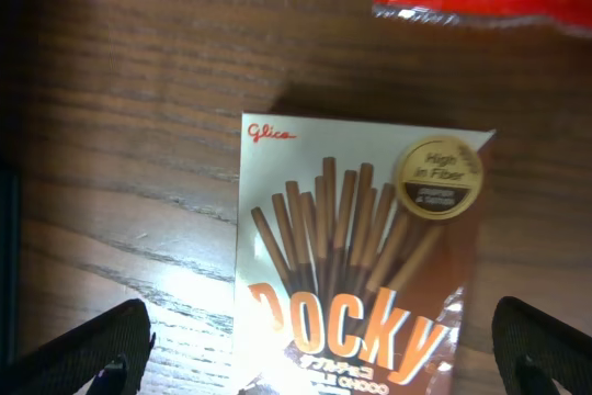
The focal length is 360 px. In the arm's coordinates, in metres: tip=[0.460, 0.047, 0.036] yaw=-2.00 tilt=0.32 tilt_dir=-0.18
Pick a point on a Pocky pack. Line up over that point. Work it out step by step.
Pocky pack: at (351, 286)
Where the gripper would land: (321, 293)
Error right in the image: about 0.010 m
Error up in the image: about 0.002 m
Image right, in the arm's axes = (cos(yaw), sin(yaw)) = (cos(-2.00), sin(-2.00)) = (-0.416, -0.909)
Image up, in the arm's axes = (-sin(yaw), cos(yaw)) = (0.909, -0.416)
Move = error right * image right + error up * image up = 0.010 * (-0.416, -0.909) + 0.002 * (0.909, -0.416) = (-0.002, -0.010) m
New position = tip + move = (0.460, 0.047) + (-0.002, -0.010) = (0.458, 0.037) m
Length of the move = sqrt((-0.002)^2 + (-0.010)^2) = 0.010 m
Lined up already (within 0.02 m)? 0.010 < 0.02, so yes
